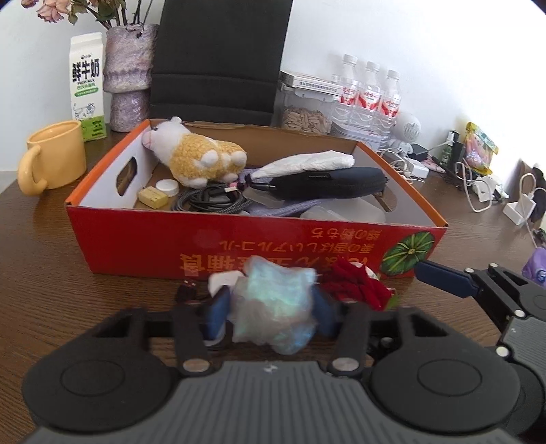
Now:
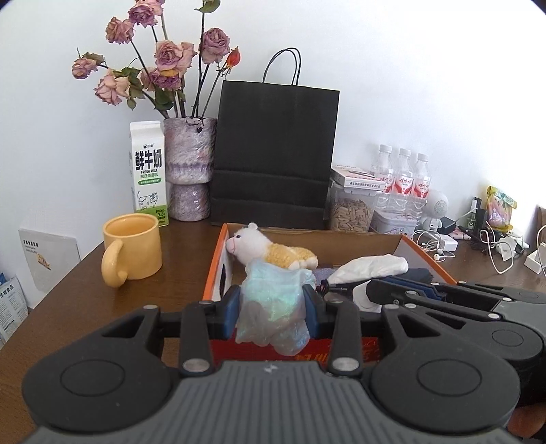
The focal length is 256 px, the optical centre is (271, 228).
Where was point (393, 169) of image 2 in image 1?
[358, 81]
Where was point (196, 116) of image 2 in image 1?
[137, 22]
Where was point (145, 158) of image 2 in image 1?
[82, 68]
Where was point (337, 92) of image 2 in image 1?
out of view
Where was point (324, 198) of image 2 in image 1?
[272, 101]
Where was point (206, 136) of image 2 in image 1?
[147, 41]
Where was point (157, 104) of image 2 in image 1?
[99, 16]
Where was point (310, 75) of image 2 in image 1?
out of view
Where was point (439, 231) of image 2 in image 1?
[408, 156]
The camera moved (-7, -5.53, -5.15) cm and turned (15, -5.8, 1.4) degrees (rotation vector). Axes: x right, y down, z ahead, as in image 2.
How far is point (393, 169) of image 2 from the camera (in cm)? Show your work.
Match in image 1: (358, 81)
Lens distortion: too large to triangulate
Depth by eye ≈ 60.4 cm
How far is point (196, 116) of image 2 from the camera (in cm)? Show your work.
Match in image 1: (137, 22)
Lens distortion: too large to triangulate
Depth by eye ≈ 48.7 cm
